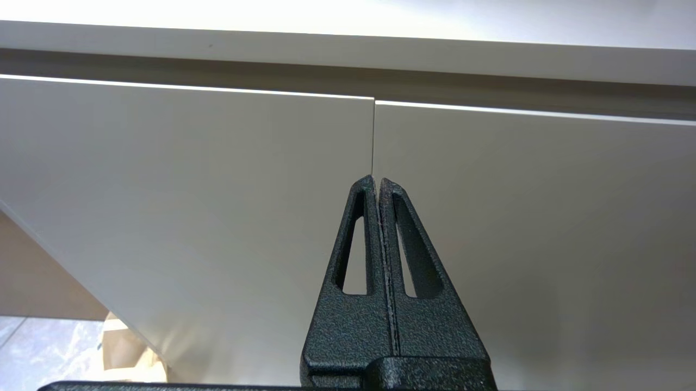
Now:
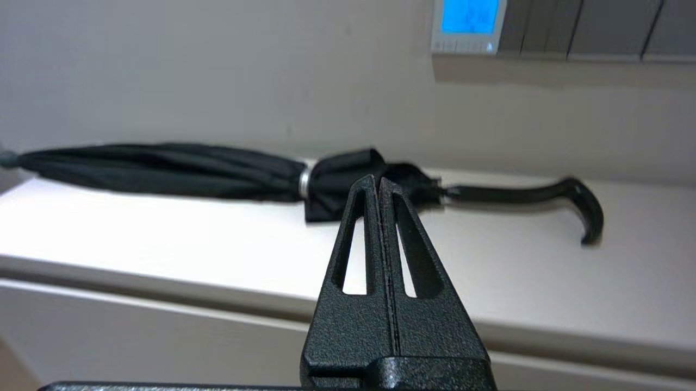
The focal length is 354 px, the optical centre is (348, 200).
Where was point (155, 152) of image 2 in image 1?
out of view
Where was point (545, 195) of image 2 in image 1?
out of view
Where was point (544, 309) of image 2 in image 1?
[599, 32]
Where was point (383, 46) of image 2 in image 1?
out of view
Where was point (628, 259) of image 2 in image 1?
out of view
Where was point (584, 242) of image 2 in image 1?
out of view
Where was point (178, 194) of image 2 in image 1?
out of view
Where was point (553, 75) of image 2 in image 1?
out of view
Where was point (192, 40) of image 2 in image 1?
out of view
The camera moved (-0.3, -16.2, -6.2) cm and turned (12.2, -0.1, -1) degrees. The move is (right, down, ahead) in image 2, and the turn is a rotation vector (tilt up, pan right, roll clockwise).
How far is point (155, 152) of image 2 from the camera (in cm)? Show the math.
Same point in image 1: out of view, so can't triangulate
Depth by eye ~ 48.6 cm
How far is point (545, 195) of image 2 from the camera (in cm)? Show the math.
Same point in image 1: out of view, so can't triangulate
Depth by eye ~ 43.7 cm
